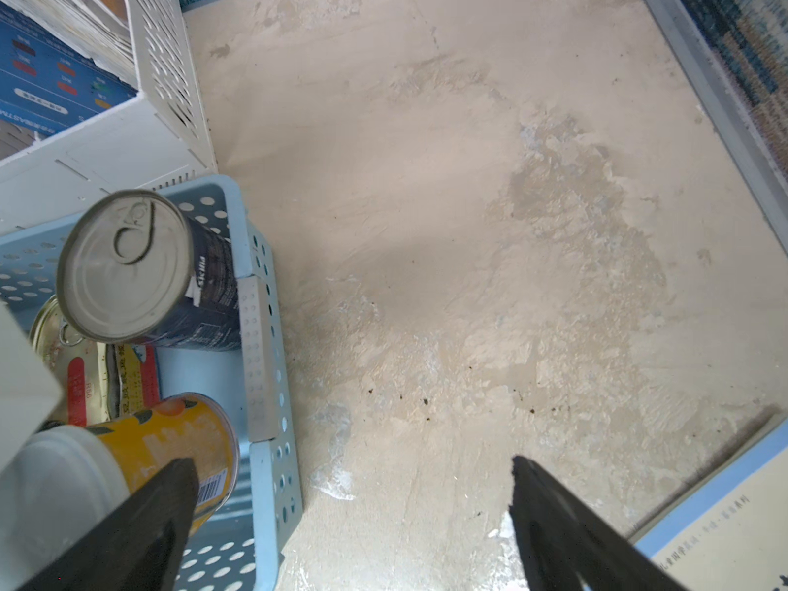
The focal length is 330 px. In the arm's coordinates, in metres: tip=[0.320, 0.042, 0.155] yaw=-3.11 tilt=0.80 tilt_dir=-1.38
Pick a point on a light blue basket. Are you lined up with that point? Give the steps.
Light blue basket: at (230, 555)
Spot straight below the gripper: (387, 441)
Gap right in the image ~ -0.091 m
Gap up in the image ~ -0.057 m
Image right, in the arm's axes = (cos(yaw), sin(yaw)) = (cos(-3.11), sin(-3.11)) = (-1.000, -0.032)
Image up, in the arm's axes = (-sin(yaw), cos(yaw)) = (0.032, -1.000)
Move = gap right * image right + gap up * image up = -0.091 * (-1.000, -0.032) + (-0.057) * (0.032, -1.000) = (0.089, 0.060) m
Goal = tip + move = (0.320, 0.042) + (0.089, 0.060) = (0.409, 0.102) m
Distance to move = sqrt(0.089**2 + 0.060**2) = 0.107 m
Lined up (within 0.02 m)? 0.107 >= 0.02, so no
